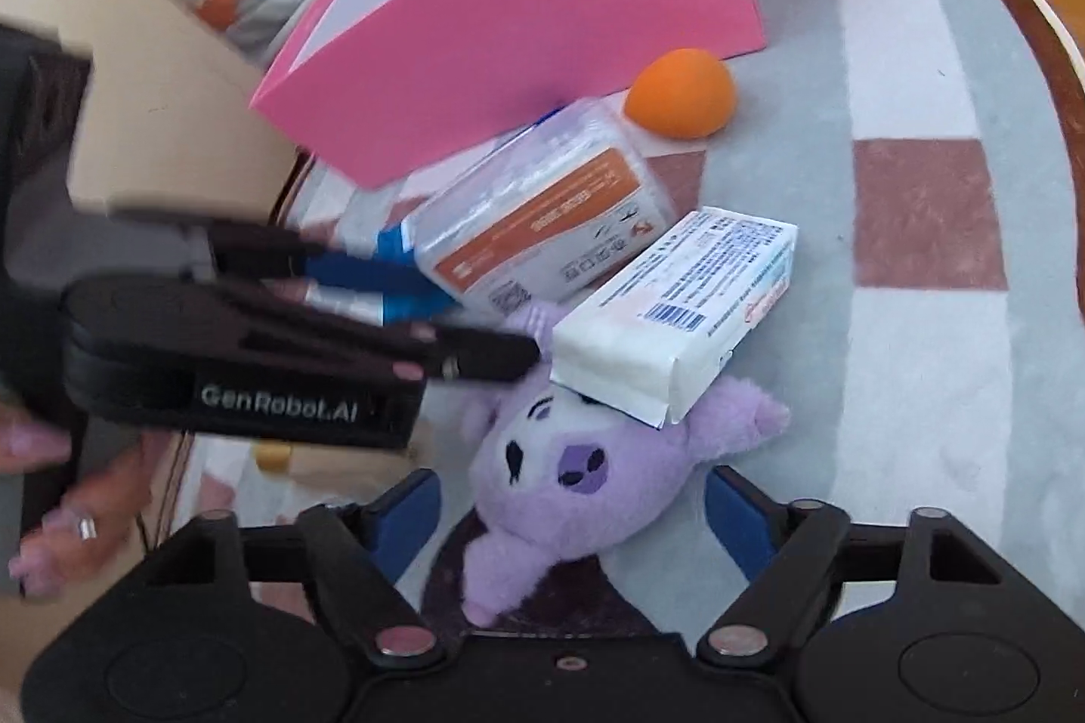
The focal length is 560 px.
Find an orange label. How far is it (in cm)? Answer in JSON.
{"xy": [547, 224], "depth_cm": 19.6}
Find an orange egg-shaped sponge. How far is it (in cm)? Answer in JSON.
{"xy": [679, 91], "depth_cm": 20.7}
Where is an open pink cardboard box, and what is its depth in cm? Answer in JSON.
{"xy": [547, 4], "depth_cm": 22.3}
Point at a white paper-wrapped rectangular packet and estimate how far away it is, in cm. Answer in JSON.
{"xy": [675, 314], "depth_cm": 15.0}
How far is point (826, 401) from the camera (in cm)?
16.2
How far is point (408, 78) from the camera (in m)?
0.27
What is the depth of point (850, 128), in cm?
19.5
